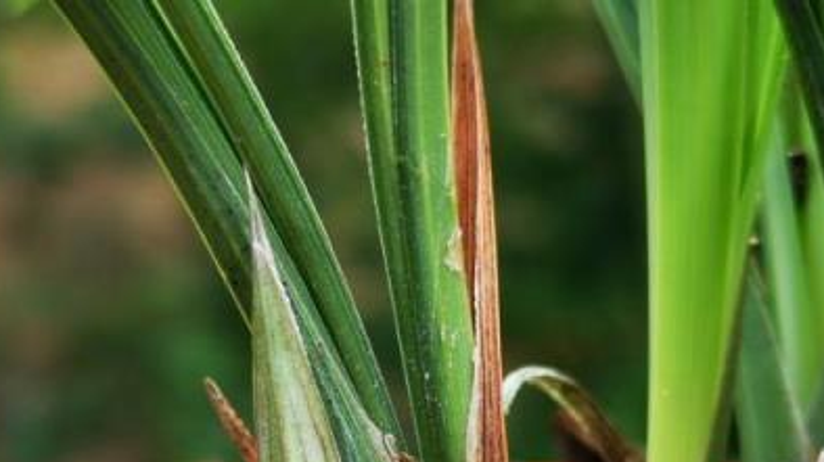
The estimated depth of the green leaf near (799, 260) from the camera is 0.447 m.
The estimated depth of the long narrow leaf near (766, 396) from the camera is 0.435 m.
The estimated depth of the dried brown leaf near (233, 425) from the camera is 0.380 m.
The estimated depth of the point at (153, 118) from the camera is 0.348 m.
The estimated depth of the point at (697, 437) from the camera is 0.406 m.
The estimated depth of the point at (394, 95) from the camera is 0.359 m.
